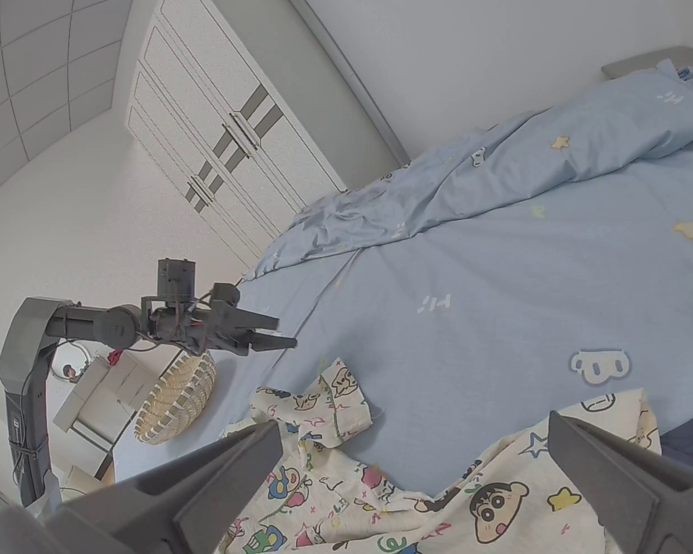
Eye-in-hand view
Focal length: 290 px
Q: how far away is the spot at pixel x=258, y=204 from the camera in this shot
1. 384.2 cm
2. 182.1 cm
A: 2. 182.1 cm
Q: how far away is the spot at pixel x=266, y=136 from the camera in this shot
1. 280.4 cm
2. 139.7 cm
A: 2. 139.7 cm
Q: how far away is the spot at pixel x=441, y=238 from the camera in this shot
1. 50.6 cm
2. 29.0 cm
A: 1. 50.6 cm
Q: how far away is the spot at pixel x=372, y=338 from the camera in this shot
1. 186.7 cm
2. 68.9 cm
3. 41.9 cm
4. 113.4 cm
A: 3. 41.9 cm
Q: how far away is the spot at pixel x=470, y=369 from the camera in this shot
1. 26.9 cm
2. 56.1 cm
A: 1. 26.9 cm
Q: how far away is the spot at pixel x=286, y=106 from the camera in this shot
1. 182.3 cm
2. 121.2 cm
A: 2. 121.2 cm
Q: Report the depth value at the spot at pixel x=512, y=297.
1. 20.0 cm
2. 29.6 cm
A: 2. 29.6 cm
